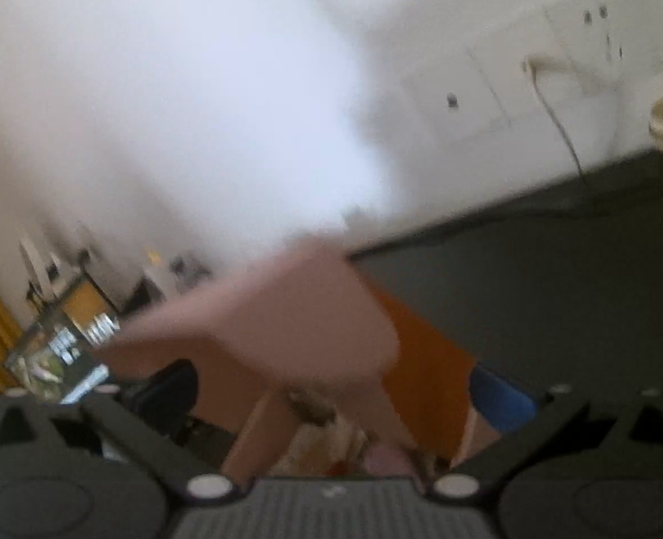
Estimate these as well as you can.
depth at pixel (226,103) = 51.4cm
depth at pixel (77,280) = 68.5cm
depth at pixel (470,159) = 41.2cm
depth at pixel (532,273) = 30.0cm
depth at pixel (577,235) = 29.2cm
